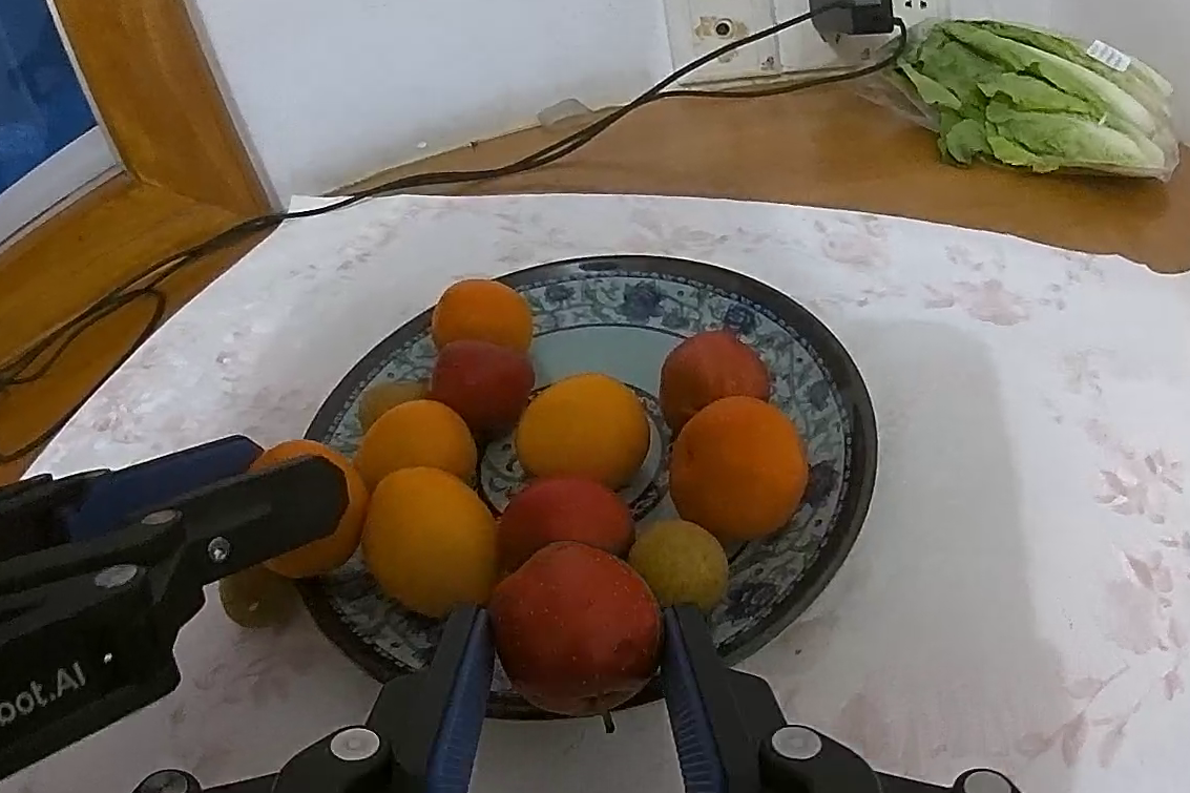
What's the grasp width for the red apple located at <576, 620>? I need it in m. 0.030 metres
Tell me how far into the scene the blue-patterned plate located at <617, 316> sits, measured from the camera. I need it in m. 0.237 metres or so.
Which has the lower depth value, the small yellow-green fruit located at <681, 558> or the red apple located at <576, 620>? The red apple, by the look of it.
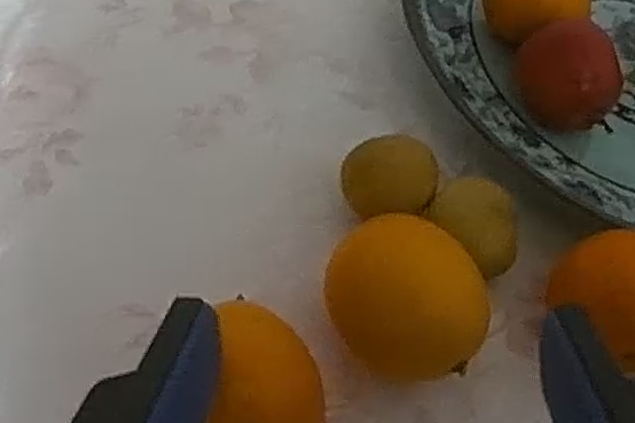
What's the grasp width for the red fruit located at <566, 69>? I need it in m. 0.029 metres
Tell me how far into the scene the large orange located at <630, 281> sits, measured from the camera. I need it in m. 0.147 metres or so.
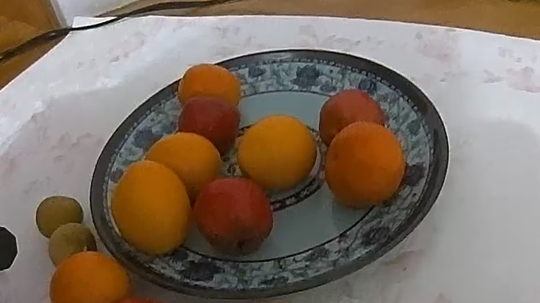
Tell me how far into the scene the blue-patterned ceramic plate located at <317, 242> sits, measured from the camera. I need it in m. 0.190 metres or so.
